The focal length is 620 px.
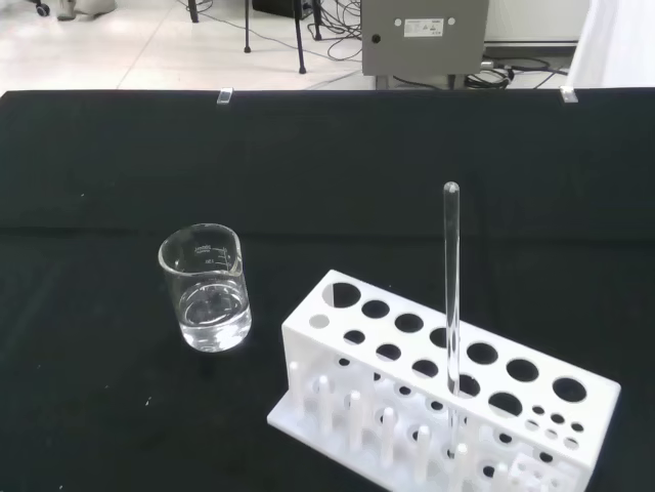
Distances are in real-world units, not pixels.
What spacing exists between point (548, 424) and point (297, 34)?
8.491 feet

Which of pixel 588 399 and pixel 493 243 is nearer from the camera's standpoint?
pixel 588 399

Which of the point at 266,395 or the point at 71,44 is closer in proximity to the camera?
the point at 266,395

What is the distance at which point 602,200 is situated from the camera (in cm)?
71.9

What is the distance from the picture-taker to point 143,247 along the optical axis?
68.1 cm

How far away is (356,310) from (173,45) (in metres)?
2.807

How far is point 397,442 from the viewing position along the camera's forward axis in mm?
483

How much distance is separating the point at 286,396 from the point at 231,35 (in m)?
2.826

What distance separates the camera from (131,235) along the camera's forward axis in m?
0.699

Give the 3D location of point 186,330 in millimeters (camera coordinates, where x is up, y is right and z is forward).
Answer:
(-73, -126, 550)

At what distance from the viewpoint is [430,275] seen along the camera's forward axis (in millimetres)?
633

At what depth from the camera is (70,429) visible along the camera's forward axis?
1.671ft

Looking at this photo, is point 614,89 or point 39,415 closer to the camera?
point 39,415

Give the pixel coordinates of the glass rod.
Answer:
(450, 297)

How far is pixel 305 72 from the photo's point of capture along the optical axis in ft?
8.970

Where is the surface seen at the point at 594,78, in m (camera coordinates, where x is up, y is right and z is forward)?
(0.407, 0.635, 1.521)

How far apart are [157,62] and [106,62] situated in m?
0.231

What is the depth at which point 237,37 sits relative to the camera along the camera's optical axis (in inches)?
119.52
